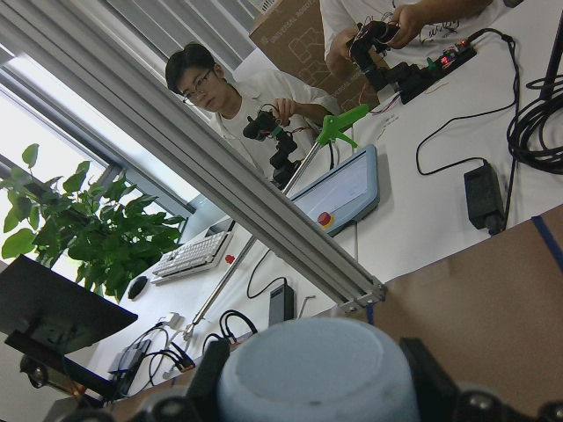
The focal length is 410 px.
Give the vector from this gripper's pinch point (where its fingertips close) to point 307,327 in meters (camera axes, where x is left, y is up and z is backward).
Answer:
(0.003, 0.017, 0.016)

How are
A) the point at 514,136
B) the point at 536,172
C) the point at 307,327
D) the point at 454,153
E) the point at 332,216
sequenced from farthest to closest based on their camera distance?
the point at 332,216
the point at 454,153
the point at 514,136
the point at 536,172
the point at 307,327

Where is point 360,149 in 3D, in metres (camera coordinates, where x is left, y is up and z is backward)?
(-0.198, 0.160, -1.054)

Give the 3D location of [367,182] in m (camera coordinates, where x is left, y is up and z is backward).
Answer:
(-0.185, 0.063, -0.905)

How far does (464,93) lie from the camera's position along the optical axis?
96.0cm

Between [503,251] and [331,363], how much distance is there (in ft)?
1.543

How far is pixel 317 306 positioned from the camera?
0.730 metres

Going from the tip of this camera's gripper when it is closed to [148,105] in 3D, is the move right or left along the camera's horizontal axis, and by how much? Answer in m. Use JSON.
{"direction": "left", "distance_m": 0.154}

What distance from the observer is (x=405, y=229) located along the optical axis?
74.2 cm

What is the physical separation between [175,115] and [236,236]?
649mm

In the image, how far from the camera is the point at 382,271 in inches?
27.26

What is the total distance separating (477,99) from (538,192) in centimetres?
37.3

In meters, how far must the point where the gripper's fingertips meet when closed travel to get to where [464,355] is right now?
0.345

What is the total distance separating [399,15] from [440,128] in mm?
351

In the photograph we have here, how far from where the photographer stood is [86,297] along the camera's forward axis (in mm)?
914

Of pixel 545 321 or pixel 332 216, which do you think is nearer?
pixel 545 321

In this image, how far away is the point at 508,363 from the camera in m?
0.408

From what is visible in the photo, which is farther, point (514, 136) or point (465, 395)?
point (514, 136)

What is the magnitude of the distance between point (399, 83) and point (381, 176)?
32.6 cm

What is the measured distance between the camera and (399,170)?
0.889 metres

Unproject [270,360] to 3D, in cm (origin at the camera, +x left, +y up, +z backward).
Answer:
(0.4, -4.7, -13.0)

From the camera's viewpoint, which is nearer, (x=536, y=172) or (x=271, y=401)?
(x=271, y=401)

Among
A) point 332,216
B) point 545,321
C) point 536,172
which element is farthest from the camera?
point 332,216

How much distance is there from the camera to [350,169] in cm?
98.5

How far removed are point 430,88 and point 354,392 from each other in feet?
3.573

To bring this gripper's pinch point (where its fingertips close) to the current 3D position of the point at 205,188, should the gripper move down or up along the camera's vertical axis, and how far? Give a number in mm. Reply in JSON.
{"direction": "up", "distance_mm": 84}

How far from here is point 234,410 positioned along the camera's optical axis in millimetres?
113
